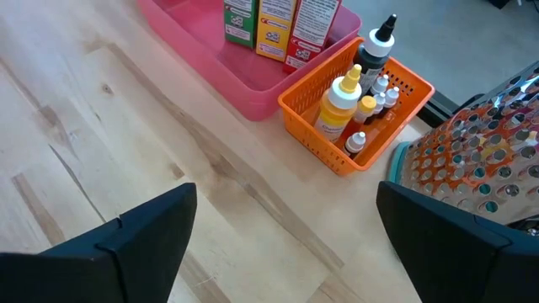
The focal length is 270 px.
Query: How much space is there between your fingertips and the orange basket at pixel (300, 98), in metres? Format: JSON
Result: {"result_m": 0.216}
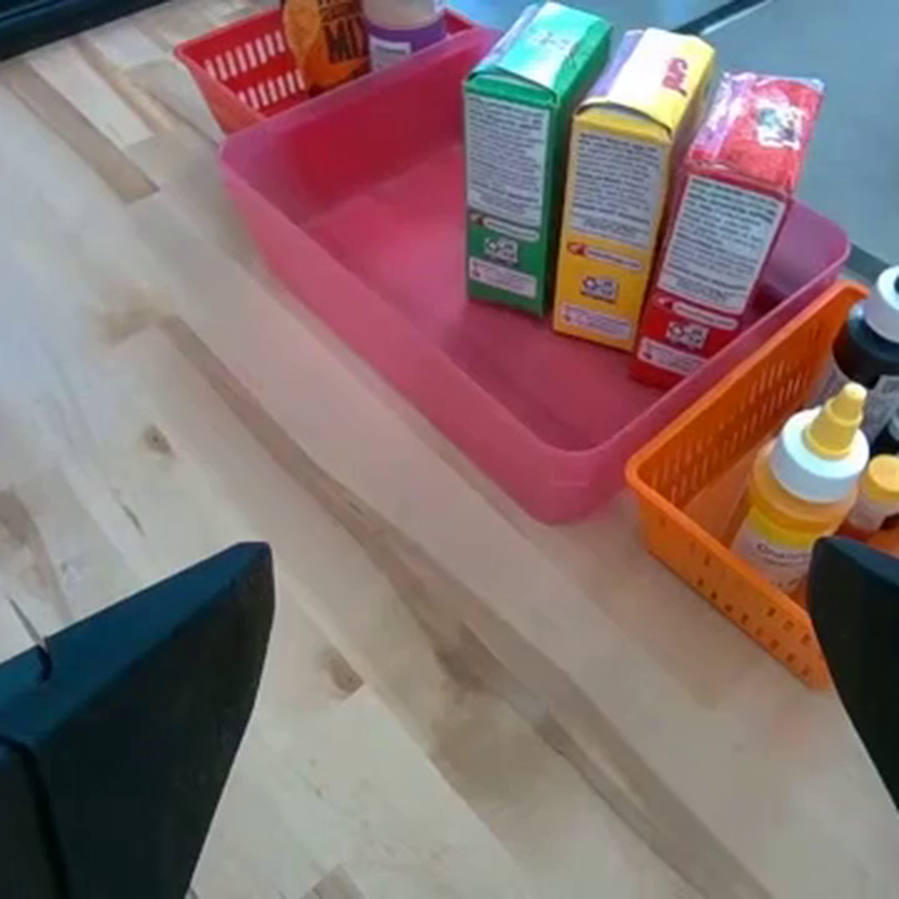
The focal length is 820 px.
Query: How much space is there between your fingertips and the orange basket at pixel (680, 470), in metres? Format: JSON
Result: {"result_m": 0.226}
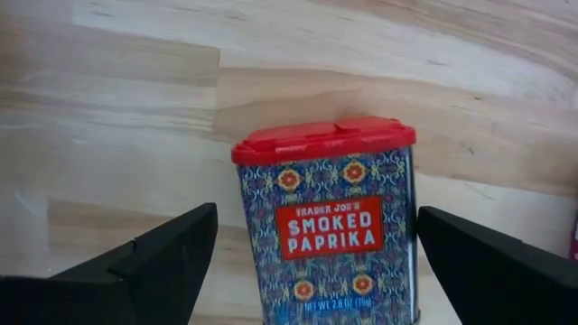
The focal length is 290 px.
Query: How much space is there between your fingertips and the small tin at pixel (326, 171), in metres? Format: JSON
Result: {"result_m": 0.019}
